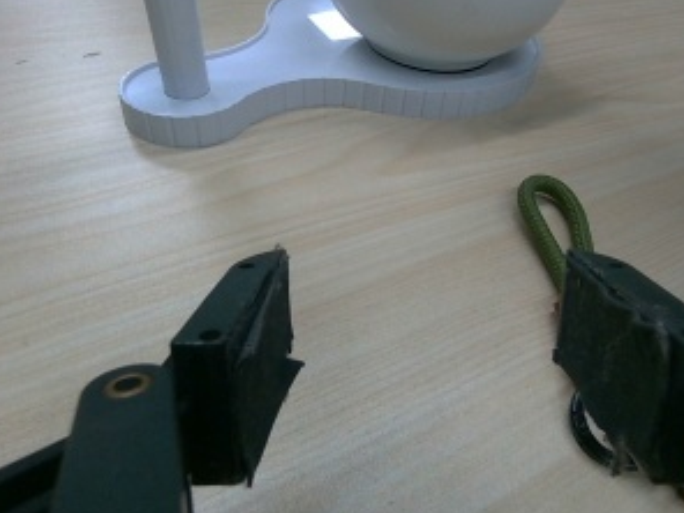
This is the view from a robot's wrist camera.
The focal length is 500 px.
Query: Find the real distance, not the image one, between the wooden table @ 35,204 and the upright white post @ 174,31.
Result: Approximately 8.6 centimeters.
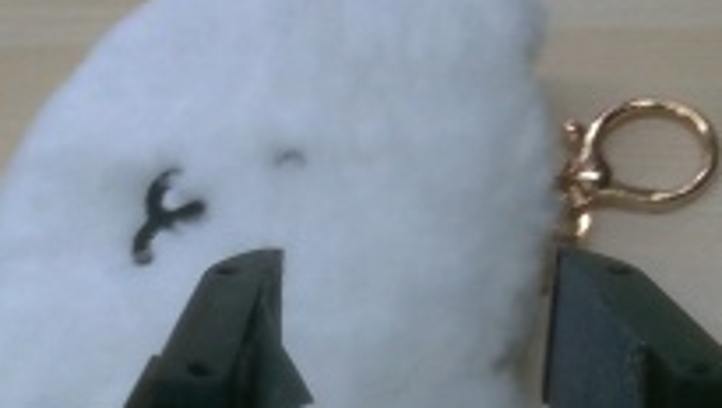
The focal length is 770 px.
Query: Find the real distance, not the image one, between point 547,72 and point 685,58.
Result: Approximately 3.3 centimeters.
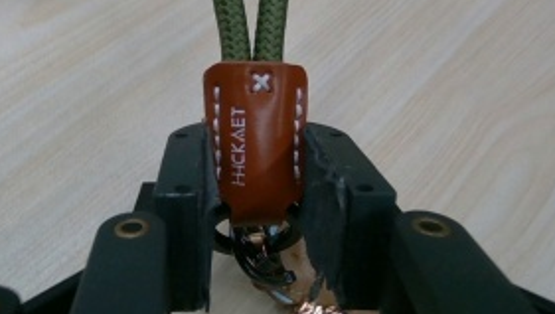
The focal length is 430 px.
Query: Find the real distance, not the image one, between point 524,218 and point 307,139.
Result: Approximately 10.8 centimeters.
